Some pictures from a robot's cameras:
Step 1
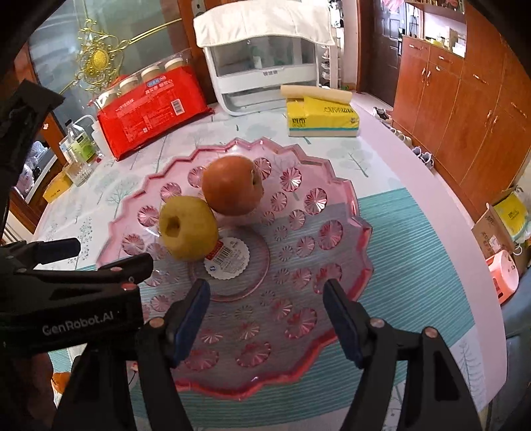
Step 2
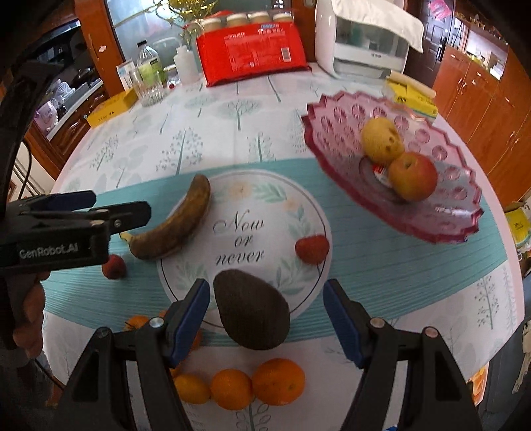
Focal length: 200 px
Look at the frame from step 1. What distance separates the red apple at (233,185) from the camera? 191 millimetres.
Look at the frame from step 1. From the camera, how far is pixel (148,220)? 224 millimetres.
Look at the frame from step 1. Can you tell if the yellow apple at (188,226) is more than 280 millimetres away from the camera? Nope.
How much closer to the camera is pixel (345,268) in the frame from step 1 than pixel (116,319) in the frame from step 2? 33 millimetres.
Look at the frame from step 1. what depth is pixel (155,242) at 222 millimetres.
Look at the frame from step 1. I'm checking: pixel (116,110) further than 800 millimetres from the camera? Nope.
